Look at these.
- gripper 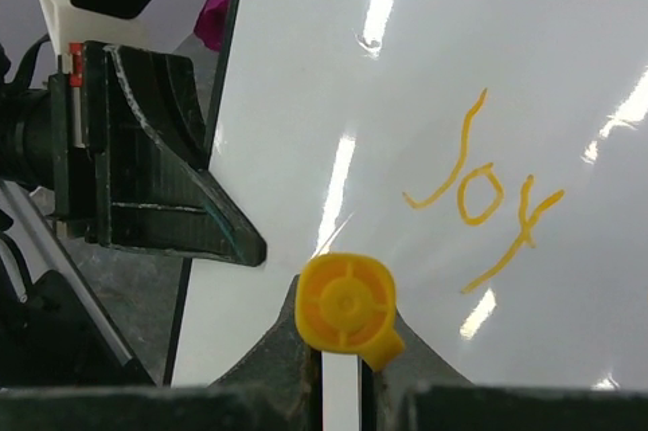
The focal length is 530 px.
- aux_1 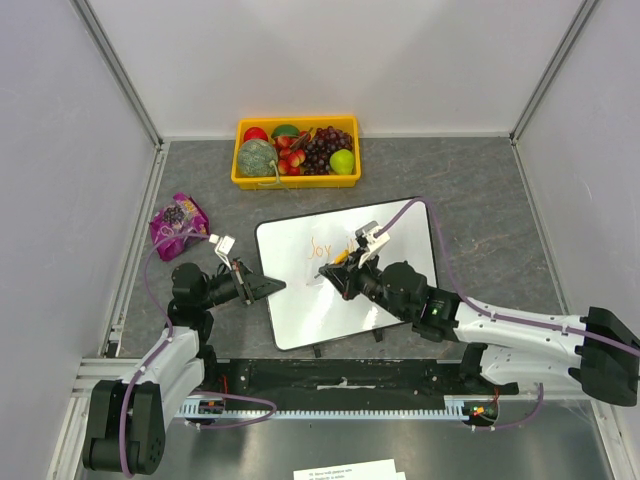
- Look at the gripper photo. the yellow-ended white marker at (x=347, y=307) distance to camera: 3 in.
